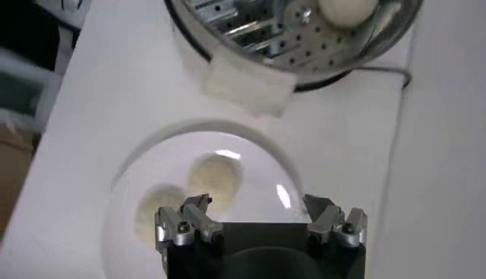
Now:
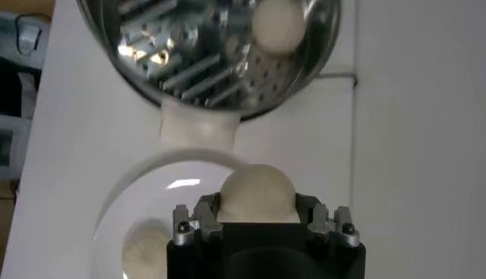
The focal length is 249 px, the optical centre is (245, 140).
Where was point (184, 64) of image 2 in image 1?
[239, 20]
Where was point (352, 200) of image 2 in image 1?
[383, 208]
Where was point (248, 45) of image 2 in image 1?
[309, 12]
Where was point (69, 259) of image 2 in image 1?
[81, 211]
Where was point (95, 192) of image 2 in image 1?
[118, 147]
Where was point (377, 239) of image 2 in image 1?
[409, 253]
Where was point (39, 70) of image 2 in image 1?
[79, 28]
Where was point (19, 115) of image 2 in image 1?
[52, 69]
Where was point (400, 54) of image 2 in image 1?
[471, 54]
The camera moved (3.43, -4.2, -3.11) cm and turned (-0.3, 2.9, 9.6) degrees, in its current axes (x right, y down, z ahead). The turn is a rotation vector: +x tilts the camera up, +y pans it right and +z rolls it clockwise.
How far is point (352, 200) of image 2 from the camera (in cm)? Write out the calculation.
In image 1: (383, 208)
Lens distortion: small
Without the rotation = (383, 208) rotated by (0.3, -2.9, -9.6) degrees = (376, 183)
Disparity in x = 376 − 352 = 24 px
Pixels from centre = 376 − 245 = 131 px
Depth = (focal length × move right − pixels from centre × move ahead) ÷ disparity = (249 × 3.43 − 131 × (-3.11)) ÷ 24 = (854.07 − (-407.41)) ÷ 24 = 1261.48 ÷ 24 = 52.6 cm
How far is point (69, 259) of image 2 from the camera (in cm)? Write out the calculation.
In image 1: (81, 211)
Lens distortion: small
Without the rotation = (81, 211) rotated by (0.3, -2.9, -9.6) degrees = (77, 240)
Disparity in y = 240 − 259 = -19 px
Pixels from centre = 240 − 140 = 100 px
Depth = (focal length × move down − pixels from centre × move ahead) ÷ disparity = (249 × (-4.2) − 100 × (-3.11)) ÷ (-19) = (-1045.8 − (-311)) ÷ (-19) = -734.8 ÷ (-19) = 38.7 cm
